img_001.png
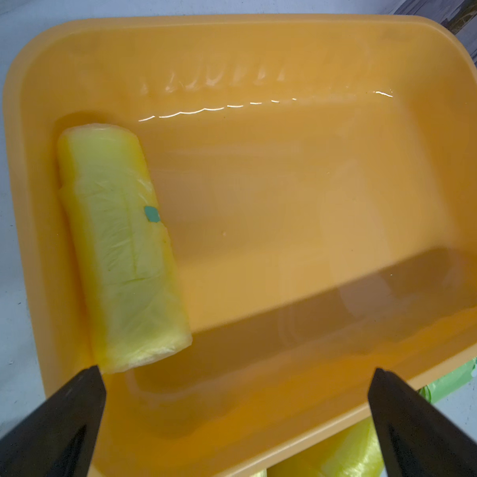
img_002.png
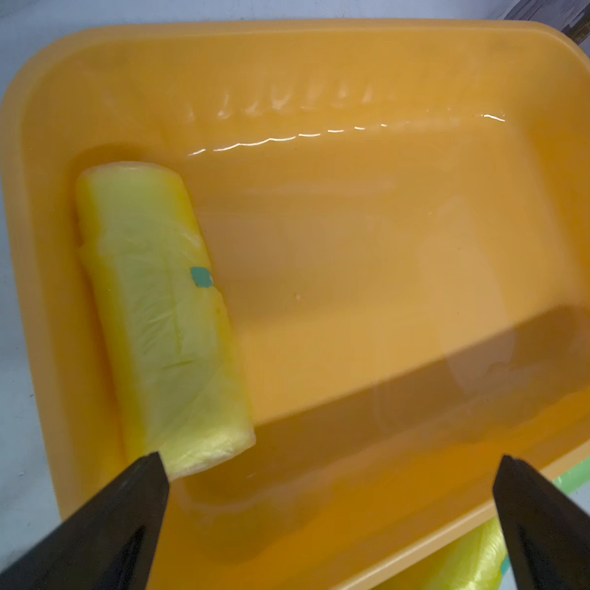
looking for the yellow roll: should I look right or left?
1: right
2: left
2
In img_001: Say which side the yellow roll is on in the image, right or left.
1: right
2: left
2
